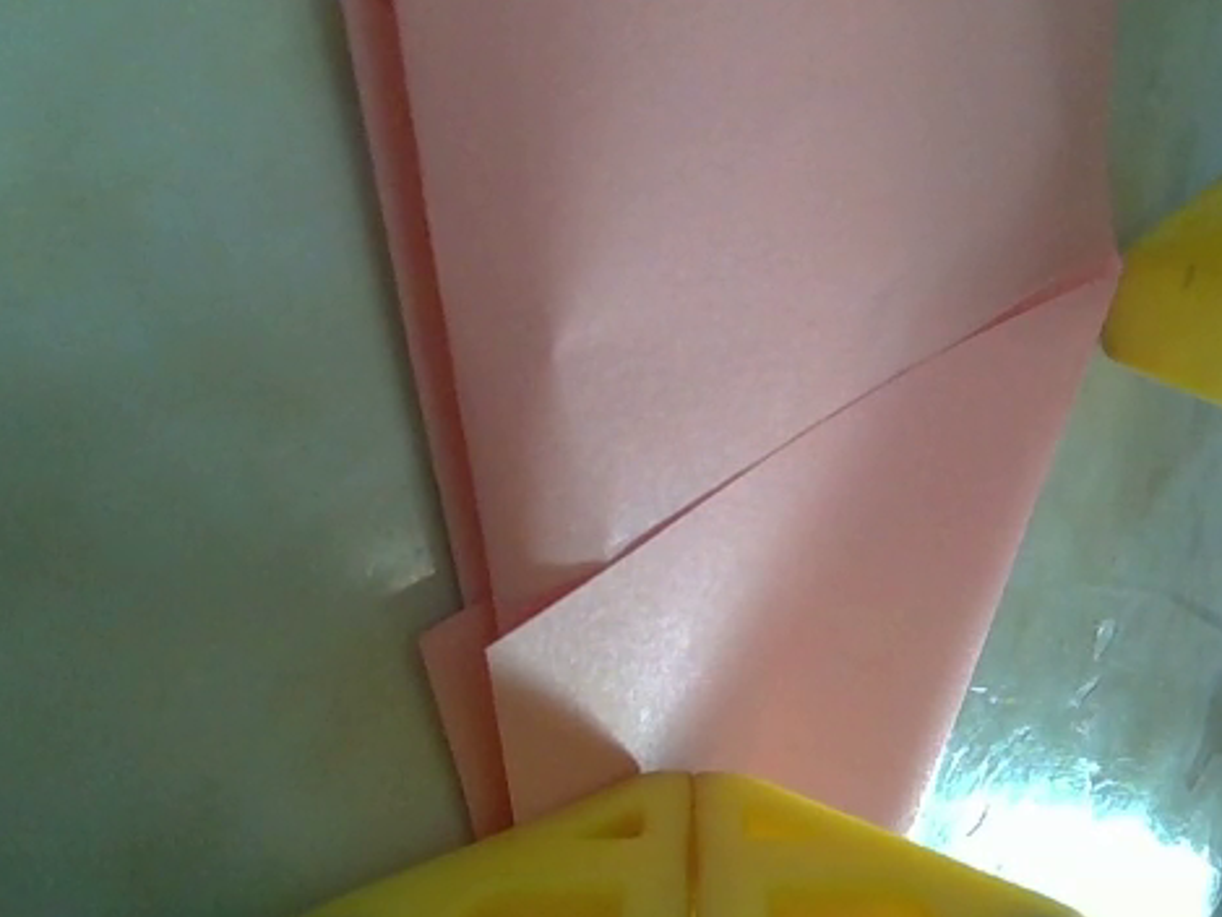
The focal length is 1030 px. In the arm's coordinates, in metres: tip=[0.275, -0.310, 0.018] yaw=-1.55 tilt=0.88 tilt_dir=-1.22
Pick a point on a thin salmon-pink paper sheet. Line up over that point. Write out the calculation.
Thin salmon-pink paper sheet: pixel (733, 95)
Where the gripper would land: (660, 807)
Gap right in the image ≈ 0.006 m
Gap up in the image ≈ 0.064 m
Image right, in the arm's axes = (cos(yaw), sin(yaw)) = (cos(-1.55), sin(-1.55)) = (0.021, -1.000)
Image up, in the arm's axes = (-sin(yaw), cos(yaw)) = (1.000, 0.021)
Move = gap right × image right + gap up × image up = 0.006 × (0.021, -1.000) + 0.064 × (1.000, 0.021) = (0.064, -0.005) m
Target = tip + move = (0.275, -0.310) + (0.064, -0.005) = (0.339, -0.315) m
Distance to move = √(0.064² + (-0.005)²) = 0.064 m
Lined up before moving (within 0.02 m)? 0.064 ≥ 0.02, so no
